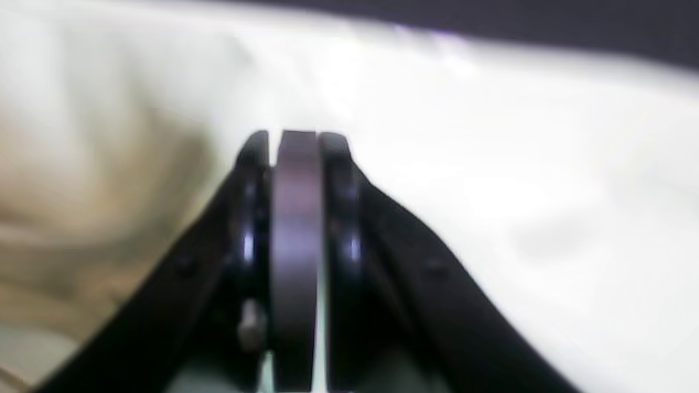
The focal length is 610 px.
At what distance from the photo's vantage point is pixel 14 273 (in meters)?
0.207

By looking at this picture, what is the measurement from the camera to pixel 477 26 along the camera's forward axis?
0.213 metres

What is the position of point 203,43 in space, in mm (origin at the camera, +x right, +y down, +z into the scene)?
(-50, -52, 206)

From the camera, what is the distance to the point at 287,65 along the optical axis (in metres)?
0.209

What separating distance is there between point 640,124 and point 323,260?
0.165 m

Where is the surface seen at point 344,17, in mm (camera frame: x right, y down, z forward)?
(-2, -61, 209)

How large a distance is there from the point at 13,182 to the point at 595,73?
204 millimetres

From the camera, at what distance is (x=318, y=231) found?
0.091 m

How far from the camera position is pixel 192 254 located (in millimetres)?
84

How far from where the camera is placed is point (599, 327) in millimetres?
205

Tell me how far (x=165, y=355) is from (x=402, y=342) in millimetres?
30

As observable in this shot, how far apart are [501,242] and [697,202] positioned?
7.0 centimetres

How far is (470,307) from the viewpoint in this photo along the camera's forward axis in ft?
0.253

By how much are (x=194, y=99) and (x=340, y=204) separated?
0.424ft

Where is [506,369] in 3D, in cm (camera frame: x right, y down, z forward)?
(1.7, 1.9, 6.7)

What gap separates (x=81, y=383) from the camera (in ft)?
0.202

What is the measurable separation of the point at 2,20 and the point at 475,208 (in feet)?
0.563

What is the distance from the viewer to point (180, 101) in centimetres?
20.7
